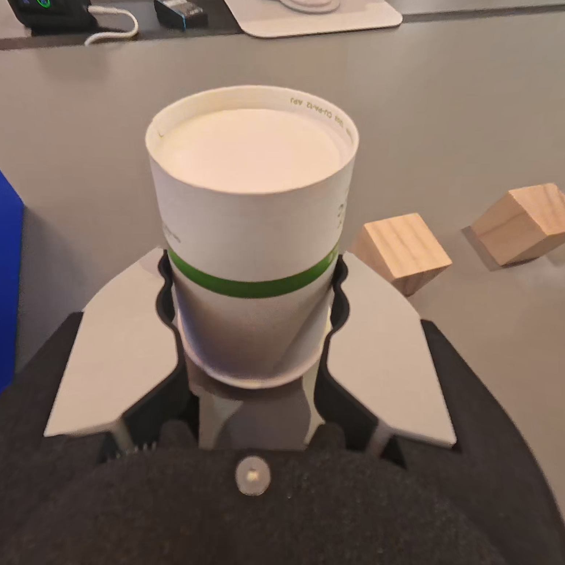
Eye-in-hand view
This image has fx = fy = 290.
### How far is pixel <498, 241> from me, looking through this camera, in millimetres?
About 228 mm from the camera.

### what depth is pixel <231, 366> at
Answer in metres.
It's 0.136 m away.

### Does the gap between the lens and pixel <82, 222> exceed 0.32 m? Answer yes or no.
No

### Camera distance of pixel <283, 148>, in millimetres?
Maybe 87 mm.

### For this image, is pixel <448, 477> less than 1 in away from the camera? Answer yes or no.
No

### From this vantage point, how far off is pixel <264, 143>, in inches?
Pixel <264, 143> sits about 3.4 in away.

